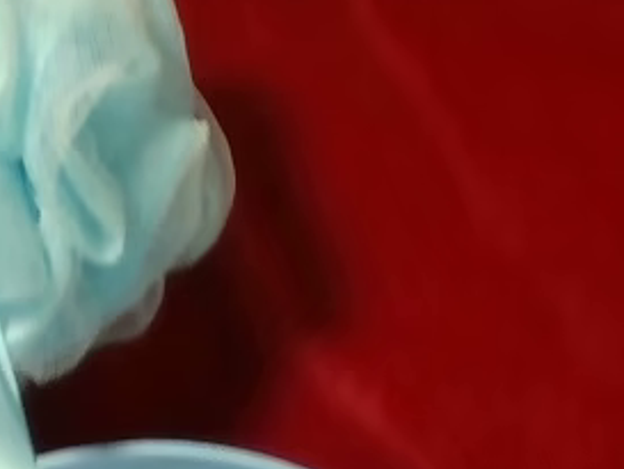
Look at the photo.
closer one? pixel (19,255) / pixel (398,172)
Tell me briefly.
Pixel (19,255), it seems.

how far between pixel (248,250) and pixel (78,250)
Report lengths in m. Tell me briefly.
Close to 0.091 meters.

Range to pixel (248,250) (m)? Tell me briefly.
Roughly 0.414 meters.

